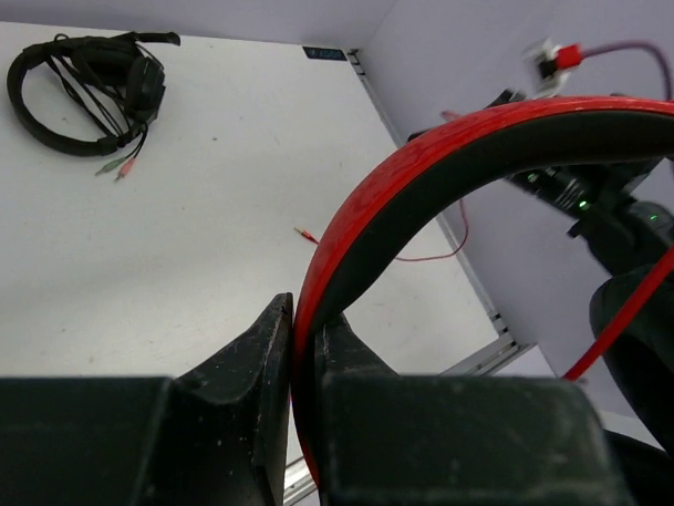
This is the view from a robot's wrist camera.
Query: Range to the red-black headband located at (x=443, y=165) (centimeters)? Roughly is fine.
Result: 10 centimeters.
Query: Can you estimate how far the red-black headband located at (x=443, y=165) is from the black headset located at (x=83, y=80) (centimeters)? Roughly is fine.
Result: 65 centimeters.
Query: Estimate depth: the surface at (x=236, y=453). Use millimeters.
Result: 55 millimeters.
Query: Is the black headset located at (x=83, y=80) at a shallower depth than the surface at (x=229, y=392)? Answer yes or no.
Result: No.
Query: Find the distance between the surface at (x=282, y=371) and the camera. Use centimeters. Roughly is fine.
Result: 10 centimeters.
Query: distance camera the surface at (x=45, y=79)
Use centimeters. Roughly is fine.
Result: 58 centimeters.
